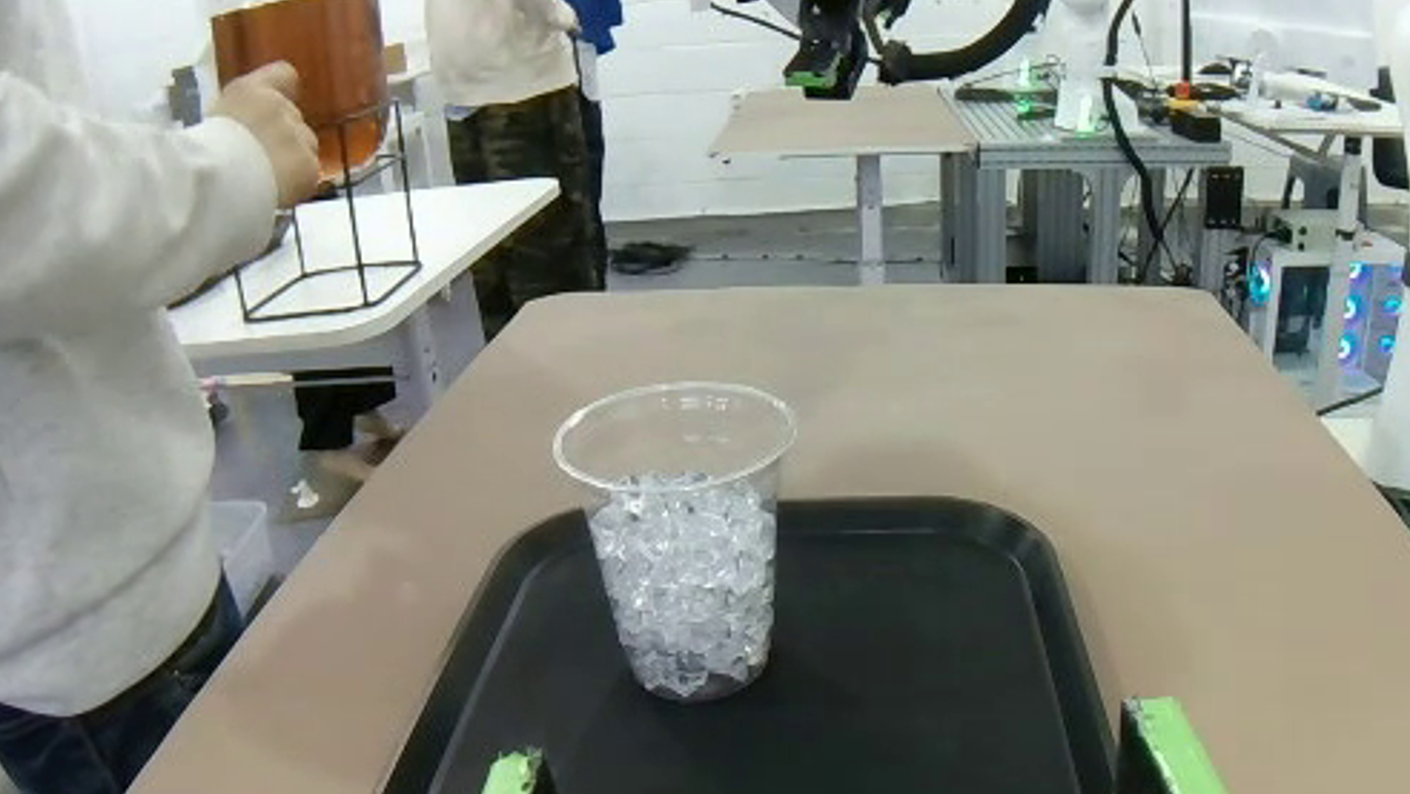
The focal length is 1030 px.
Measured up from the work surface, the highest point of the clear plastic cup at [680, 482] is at 10.5 cm.
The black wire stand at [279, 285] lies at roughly 93.9 cm from the camera.
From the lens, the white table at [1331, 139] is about 257.1 cm away.
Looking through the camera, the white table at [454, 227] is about 108.5 cm away.
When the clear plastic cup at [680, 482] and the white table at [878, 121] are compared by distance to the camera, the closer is the clear plastic cup.
